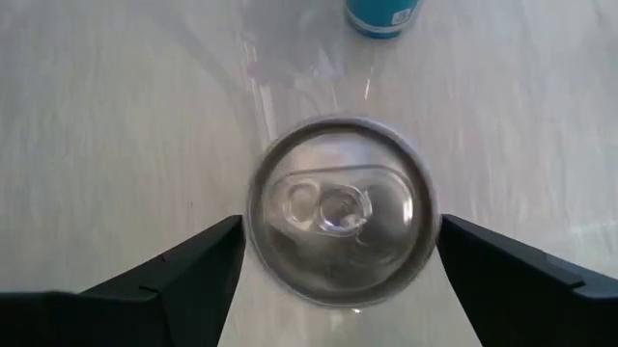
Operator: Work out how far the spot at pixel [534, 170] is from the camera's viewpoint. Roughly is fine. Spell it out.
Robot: Eight inches
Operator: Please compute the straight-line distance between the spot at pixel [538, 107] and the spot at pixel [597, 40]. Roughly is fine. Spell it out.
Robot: Two inches
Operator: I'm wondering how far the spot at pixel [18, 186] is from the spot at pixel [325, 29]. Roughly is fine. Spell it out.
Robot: Ten inches
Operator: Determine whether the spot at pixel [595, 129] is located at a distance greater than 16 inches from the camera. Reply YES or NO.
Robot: NO
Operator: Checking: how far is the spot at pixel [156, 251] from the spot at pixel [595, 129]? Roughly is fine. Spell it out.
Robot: Twelve inches
